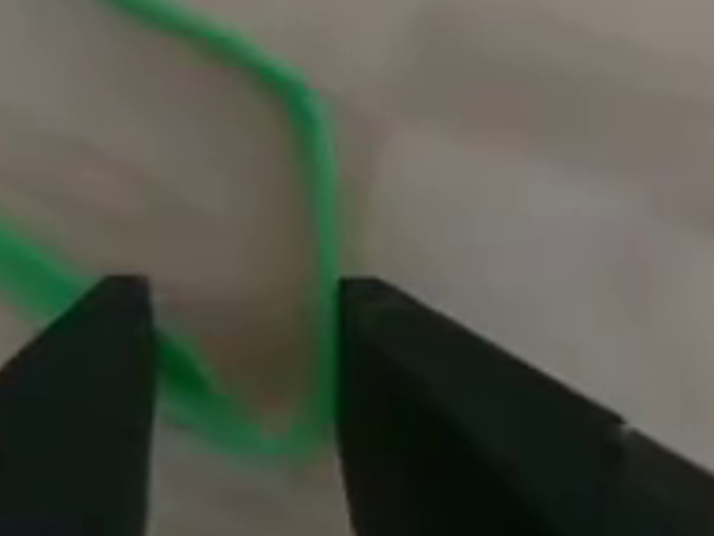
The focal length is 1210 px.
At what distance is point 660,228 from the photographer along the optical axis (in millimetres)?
118

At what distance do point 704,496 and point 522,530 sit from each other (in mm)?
10

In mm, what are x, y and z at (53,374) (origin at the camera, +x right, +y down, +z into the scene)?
(-21, 7, 82)

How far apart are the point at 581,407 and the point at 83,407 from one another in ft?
0.106

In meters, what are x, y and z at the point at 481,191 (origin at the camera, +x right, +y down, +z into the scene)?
(0.011, -0.007, 0.115)

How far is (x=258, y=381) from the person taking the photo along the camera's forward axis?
0.113m

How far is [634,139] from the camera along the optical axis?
0.382ft

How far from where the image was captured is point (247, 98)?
0.110 m

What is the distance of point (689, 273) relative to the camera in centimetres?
11.8

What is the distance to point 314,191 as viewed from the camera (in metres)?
0.112

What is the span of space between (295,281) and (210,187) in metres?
0.012

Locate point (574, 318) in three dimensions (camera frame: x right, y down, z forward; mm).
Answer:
(19, 4, 117)

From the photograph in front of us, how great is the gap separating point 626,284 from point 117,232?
0.047m

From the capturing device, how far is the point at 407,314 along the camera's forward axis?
100 mm

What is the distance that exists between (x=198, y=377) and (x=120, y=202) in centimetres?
1.7

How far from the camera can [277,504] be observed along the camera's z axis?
4.51 inches

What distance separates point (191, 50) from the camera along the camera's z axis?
0.359ft

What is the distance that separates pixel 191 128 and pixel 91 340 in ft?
0.092
